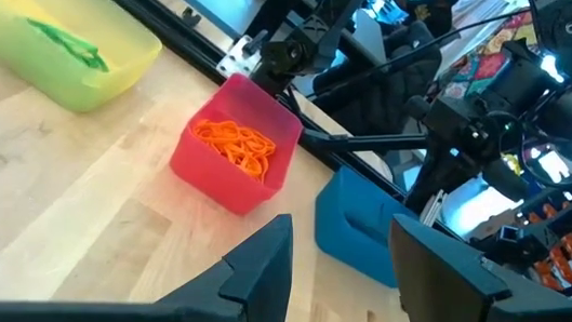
| estimated depth of the surface at (x=84, y=132) (inches) | 14.7 |
| the surface at (x=318, y=305) or the surface at (x=233, y=47) in front | surface at (x=318, y=305) |
| z offset the surface at (x=442, y=229) from the surface at (x=438, y=283) (inches) | 26.1 |
